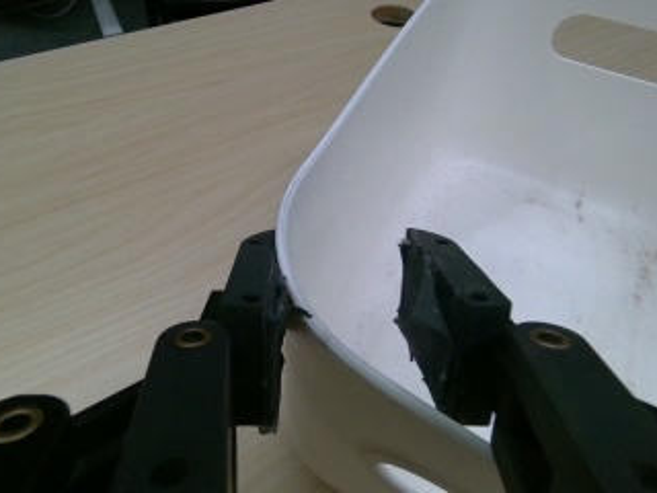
Is it more than 62 centimetres from the camera to the spot at pixel (3, 83)? Format: JSON Answer: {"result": false}
Work out how far the spot at pixel (438, 430) is from the camera's viewpoint. Use centimeters. Format: JSON Answer: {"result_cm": 8.0}
Which object, the spot at pixel (356, 253) or the spot at pixel (469, 87), has more distance to the camera? Format: JSON Answer: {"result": "spot at pixel (469, 87)"}
In three-dimensional space, how far apart are the spot at pixel (469, 87) and the spot at pixel (3, 83) (centimeters)? Format: JSON Answer: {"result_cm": 36.7}
